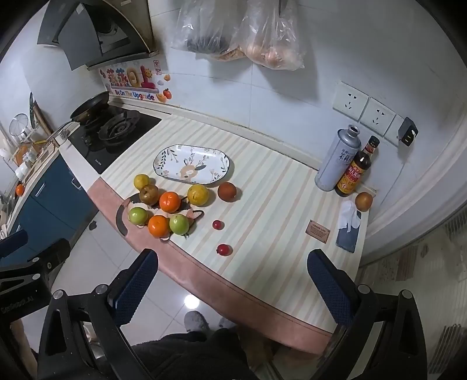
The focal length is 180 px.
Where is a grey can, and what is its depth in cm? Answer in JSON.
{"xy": [339, 161], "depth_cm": 44.6}
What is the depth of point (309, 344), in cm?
31.8
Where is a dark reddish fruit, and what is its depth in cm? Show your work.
Location: (227, 191)
Edges: (217, 189), (236, 194)
Span in pixels = sqrt((236 - 217)^2 + (194 - 189)^2) = 20 px
Real span: about 5.7 cm
Depth = focal length * real span / span in pixels = 180 * 5.7 / 20 = 51.3 cm
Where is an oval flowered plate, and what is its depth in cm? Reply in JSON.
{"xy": [175, 155], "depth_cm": 64.2}
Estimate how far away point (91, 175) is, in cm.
62.1
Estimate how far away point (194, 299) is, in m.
1.05
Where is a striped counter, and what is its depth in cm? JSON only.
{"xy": [263, 187], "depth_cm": 57.2}
